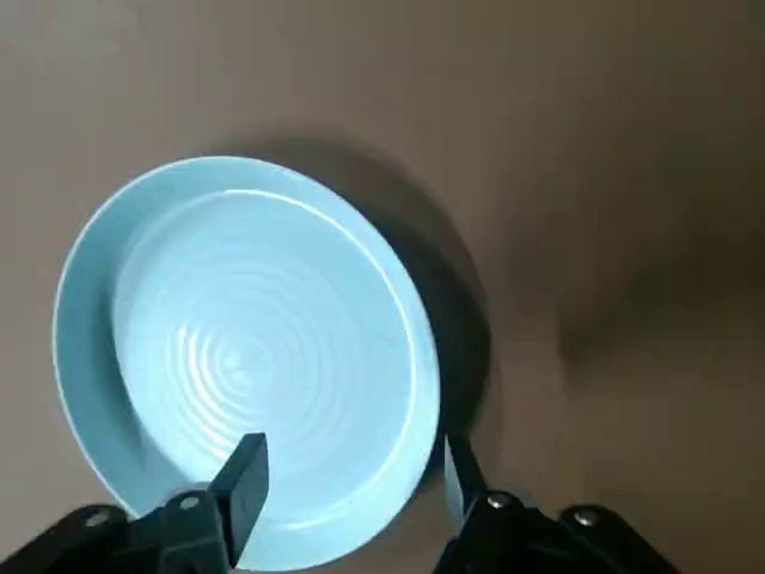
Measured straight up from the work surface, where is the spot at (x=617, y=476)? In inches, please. 0.0
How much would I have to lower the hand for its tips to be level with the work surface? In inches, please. 1.9
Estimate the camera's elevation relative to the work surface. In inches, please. 7.5
